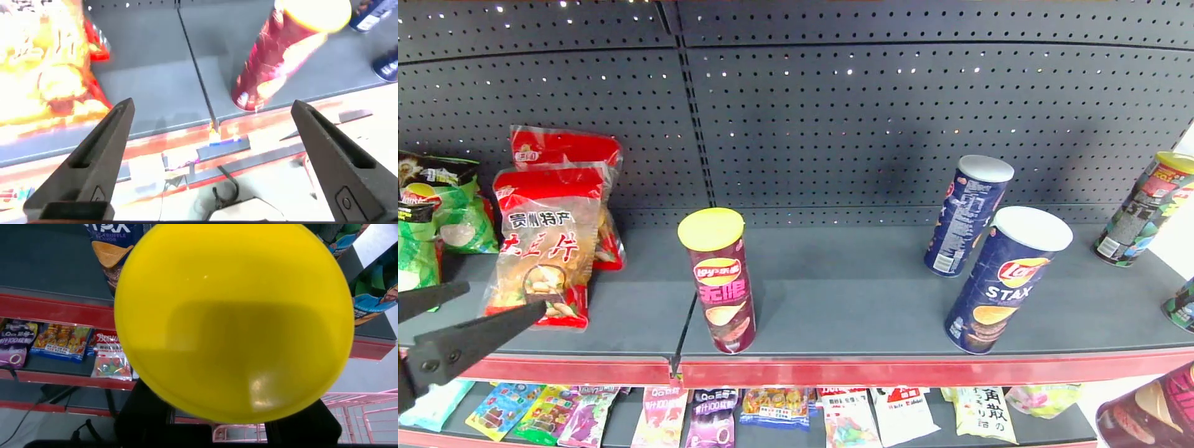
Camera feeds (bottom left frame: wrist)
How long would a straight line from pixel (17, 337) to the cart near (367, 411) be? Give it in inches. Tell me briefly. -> Close to 46.6 in.
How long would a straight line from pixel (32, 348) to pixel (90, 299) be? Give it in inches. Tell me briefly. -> Close to 20.5 in.
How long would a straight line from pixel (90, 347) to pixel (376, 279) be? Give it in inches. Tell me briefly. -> Close to 29.4 in.
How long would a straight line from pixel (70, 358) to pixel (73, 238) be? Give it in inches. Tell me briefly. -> Close to 16.8 in.
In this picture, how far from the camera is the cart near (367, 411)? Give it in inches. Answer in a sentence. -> I'd say 26.3 in.
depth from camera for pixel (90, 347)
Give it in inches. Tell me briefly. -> Somewhere near 27.2 in.
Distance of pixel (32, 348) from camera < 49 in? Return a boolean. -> true
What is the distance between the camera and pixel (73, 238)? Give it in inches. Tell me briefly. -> About 14.3 in from the camera.
